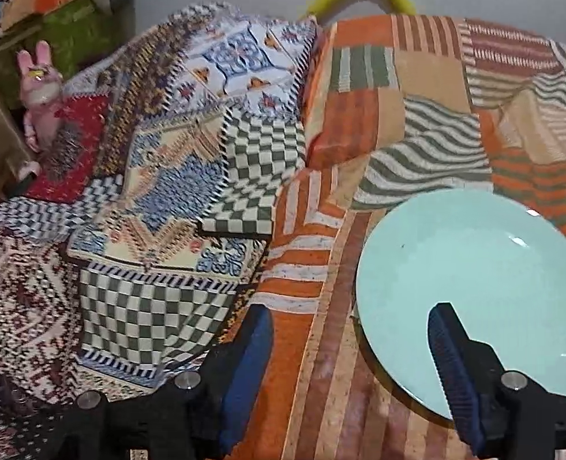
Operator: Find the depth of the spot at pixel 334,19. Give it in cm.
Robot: 116.7 cm
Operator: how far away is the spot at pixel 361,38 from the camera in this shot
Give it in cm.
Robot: 52.4 cm
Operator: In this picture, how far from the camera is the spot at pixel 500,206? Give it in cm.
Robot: 24.4 cm
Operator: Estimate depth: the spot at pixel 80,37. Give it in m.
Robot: 0.950 m
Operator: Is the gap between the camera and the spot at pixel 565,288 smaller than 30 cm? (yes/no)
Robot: Yes
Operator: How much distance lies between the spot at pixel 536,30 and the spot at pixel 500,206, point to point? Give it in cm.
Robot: 139.9 cm
